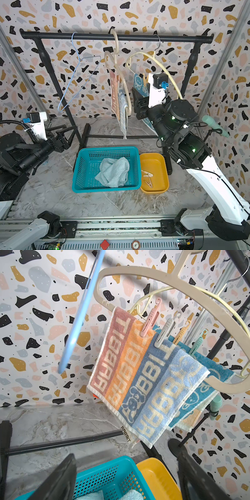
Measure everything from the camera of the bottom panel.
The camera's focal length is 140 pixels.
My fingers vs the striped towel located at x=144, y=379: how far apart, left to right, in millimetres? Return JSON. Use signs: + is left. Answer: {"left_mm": -42}
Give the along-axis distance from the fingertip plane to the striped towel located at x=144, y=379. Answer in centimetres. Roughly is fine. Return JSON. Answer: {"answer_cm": 22}
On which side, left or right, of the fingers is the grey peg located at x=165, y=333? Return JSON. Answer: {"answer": "right"}
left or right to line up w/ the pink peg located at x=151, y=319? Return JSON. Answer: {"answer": "right"}
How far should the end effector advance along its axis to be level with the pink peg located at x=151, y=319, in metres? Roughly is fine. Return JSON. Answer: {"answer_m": 0.25}
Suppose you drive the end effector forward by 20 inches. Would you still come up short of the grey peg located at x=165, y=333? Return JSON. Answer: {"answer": false}
